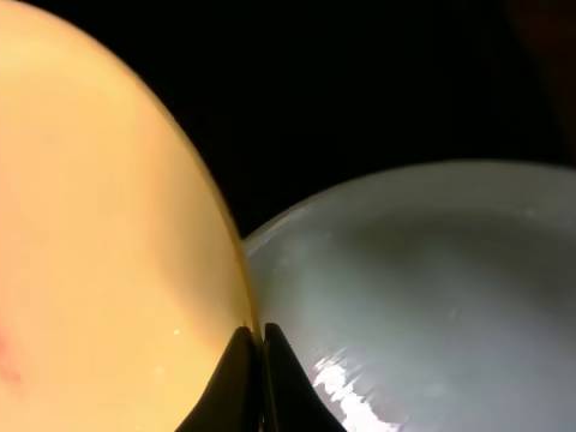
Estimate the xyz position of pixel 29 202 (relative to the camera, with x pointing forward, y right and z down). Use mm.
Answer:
(128, -91, -5)

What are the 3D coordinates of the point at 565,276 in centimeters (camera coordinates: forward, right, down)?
(13.6, 9.0, 2.0)

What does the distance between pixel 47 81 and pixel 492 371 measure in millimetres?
180

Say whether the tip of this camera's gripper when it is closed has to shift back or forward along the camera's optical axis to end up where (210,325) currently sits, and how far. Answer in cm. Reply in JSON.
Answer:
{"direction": "forward", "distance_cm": 3.2}

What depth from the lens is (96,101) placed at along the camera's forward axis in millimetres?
121

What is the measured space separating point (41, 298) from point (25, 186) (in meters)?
0.041

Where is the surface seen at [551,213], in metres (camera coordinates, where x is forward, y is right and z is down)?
(0.133, 0.084, -0.001)

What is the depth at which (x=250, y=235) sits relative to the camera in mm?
138

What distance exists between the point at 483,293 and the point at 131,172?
0.408 ft

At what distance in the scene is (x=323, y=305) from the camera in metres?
0.139

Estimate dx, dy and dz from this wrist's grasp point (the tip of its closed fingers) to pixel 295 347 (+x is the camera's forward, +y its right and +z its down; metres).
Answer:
(0.046, 0.013, 0.013)

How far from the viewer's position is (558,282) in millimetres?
136

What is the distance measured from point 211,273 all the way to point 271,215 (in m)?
0.029

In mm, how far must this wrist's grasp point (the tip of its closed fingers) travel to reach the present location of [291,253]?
49

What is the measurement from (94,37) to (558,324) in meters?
0.186

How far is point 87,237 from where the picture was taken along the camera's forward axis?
0.417 feet

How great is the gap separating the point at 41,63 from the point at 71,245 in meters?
0.062

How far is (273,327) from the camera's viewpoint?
0.091 m

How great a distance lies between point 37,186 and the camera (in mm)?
127

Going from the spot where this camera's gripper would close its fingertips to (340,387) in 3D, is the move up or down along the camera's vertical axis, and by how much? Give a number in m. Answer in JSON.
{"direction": "down", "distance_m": 0.027}

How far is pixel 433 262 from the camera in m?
0.137

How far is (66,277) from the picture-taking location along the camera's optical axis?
0.130m
